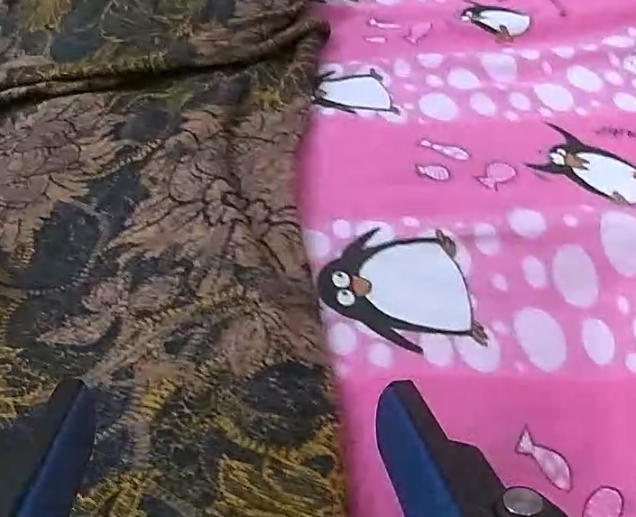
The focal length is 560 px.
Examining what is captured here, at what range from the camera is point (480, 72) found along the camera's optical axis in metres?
0.282

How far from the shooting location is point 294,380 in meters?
0.155

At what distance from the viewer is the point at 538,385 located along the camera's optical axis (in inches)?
6.43

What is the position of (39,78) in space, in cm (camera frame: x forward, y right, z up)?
(32.4, -18.3, 12.2)

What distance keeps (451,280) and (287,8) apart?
0.691 ft

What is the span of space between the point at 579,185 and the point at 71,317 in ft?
0.689

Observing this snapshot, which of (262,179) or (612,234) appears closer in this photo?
(612,234)

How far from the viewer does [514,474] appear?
0.144 meters

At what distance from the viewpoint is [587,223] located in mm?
191

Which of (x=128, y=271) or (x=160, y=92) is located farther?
(x=160, y=92)

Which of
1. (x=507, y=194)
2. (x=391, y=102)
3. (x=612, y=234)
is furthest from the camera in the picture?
(x=391, y=102)

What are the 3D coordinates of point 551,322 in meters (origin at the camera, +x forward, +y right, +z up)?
(0.178, 0.081, -0.022)

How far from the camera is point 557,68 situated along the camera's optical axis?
0.268 meters

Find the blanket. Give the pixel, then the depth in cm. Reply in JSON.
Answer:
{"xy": [626, 242], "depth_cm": 18.5}

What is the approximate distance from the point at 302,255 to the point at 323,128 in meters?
0.084

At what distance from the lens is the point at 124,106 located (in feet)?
0.984

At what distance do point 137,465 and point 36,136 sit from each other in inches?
8.91

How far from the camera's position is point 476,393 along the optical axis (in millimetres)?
159
